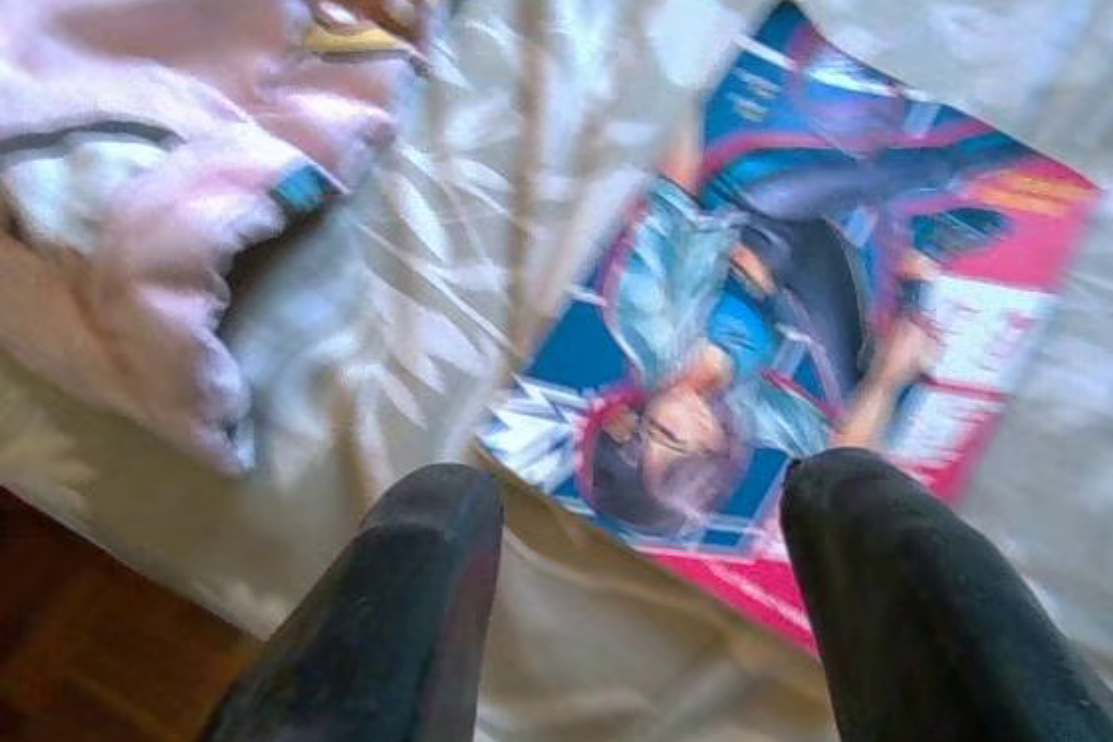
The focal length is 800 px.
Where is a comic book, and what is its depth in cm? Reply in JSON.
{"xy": [830, 270], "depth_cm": 27.9}
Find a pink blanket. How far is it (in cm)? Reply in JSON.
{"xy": [187, 112], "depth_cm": 25.5}
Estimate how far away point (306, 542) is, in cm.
29.0
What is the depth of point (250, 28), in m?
0.28
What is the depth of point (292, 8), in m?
0.29
